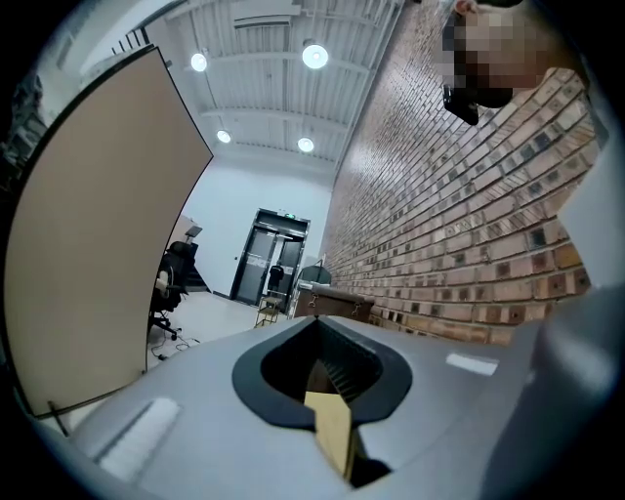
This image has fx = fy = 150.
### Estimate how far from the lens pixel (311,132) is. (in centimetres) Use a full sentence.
Pixel (311,132) appears at a camera distance of 395 cm.

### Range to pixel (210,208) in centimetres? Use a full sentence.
The distance from the camera to pixel (210,208) is 418 cm.

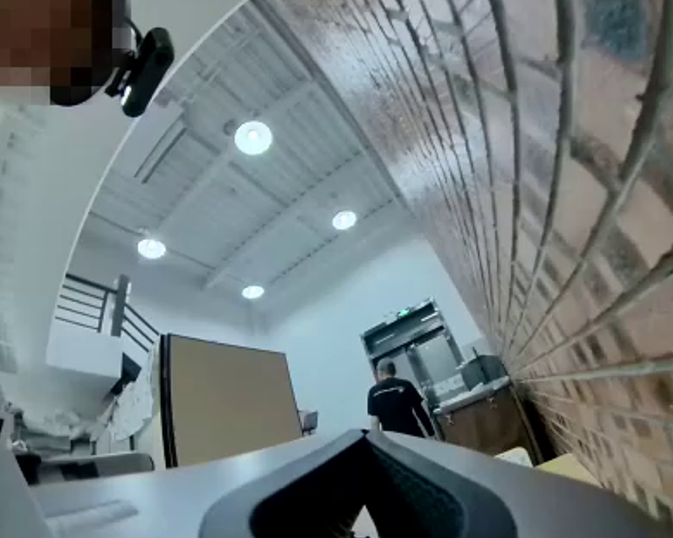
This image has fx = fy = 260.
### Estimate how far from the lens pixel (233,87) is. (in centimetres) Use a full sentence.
Pixel (233,87) appears at a camera distance of 346 cm.

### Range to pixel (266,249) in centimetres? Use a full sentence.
The distance from the camera to pixel (266,249) is 611 cm.

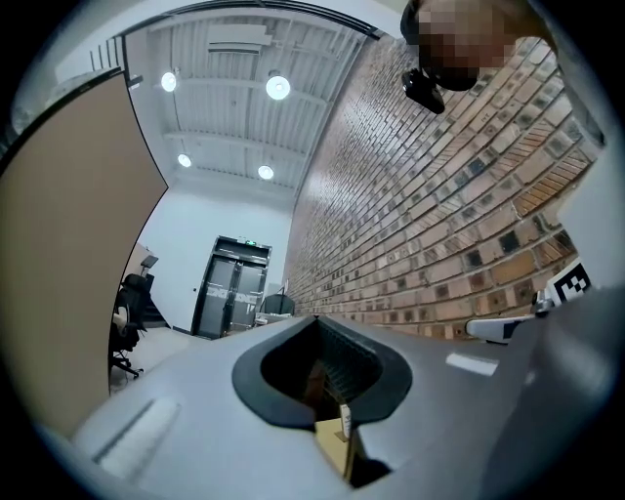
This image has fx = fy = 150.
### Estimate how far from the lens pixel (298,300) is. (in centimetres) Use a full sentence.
Pixel (298,300) appears at a camera distance of 198 cm.

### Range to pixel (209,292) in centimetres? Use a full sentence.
The distance from the camera to pixel (209,292) is 350 cm.

